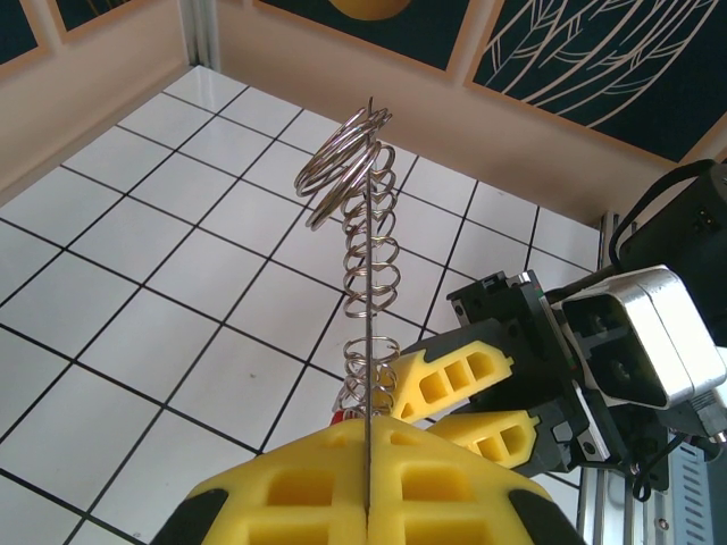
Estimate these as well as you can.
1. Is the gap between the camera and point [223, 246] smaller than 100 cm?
yes
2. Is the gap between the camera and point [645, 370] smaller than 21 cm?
yes
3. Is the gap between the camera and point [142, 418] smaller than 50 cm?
yes
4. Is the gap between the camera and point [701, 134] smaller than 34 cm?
no
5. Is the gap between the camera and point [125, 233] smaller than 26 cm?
no
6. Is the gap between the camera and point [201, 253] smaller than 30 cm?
no
